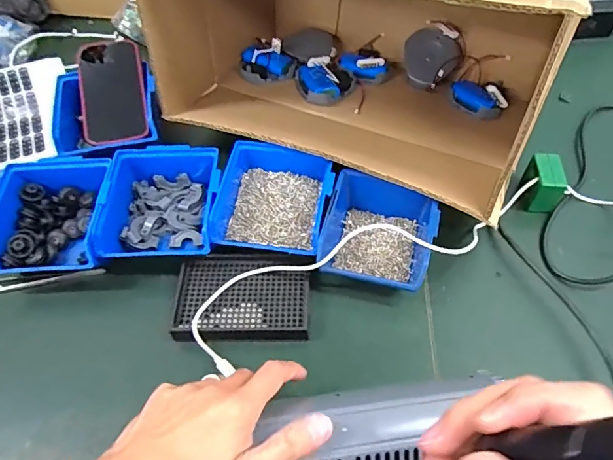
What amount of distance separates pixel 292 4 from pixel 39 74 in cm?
38.6

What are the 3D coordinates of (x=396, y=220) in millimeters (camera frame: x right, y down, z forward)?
(107, -12, 554)

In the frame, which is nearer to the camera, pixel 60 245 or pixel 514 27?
pixel 60 245

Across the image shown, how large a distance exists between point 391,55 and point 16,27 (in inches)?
23.04

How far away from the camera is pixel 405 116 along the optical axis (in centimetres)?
63.3

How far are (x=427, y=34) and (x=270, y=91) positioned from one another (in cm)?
23.3

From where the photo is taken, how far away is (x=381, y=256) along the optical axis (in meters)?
0.520

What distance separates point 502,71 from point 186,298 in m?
0.512

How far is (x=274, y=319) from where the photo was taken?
1.584 feet

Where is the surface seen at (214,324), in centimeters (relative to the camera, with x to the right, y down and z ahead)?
(-9.1, 9.4, 48.1)

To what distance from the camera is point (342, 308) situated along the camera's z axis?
492 millimetres

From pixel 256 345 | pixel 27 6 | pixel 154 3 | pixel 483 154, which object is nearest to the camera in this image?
pixel 256 345

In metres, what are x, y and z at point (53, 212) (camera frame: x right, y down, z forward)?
(-0.291, -0.020, 0.569)

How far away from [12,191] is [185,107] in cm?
21.4

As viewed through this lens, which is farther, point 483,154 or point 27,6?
point 27,6

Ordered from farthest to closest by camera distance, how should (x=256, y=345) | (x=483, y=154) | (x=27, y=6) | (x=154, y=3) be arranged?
(x=27, y=6) → (x=483, y=154) → (x=154, y=3) → (x=256, y=345)

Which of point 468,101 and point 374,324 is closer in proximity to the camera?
point 374,324

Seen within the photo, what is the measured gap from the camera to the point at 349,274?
19.19 inches

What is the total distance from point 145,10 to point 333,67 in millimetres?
266

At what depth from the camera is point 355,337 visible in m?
0.481

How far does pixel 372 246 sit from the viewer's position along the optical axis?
529 mm

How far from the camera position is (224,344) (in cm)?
47.3

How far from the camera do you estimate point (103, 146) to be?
61.1 centimetres
